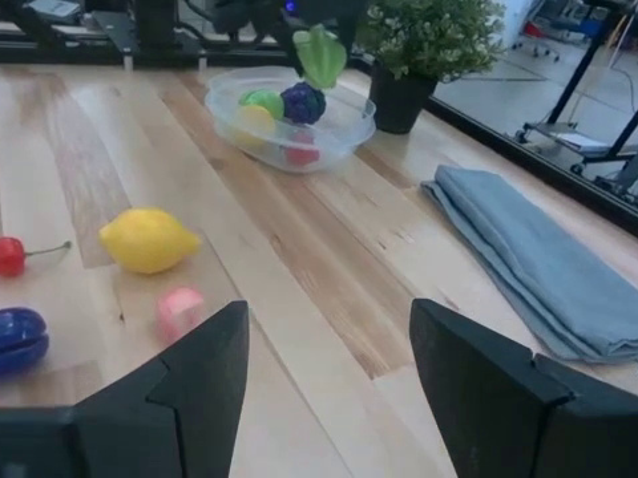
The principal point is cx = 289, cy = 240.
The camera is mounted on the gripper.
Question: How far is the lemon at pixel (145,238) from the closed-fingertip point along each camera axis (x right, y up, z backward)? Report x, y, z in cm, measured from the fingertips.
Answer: (-10.1, 2.0, -15.9)

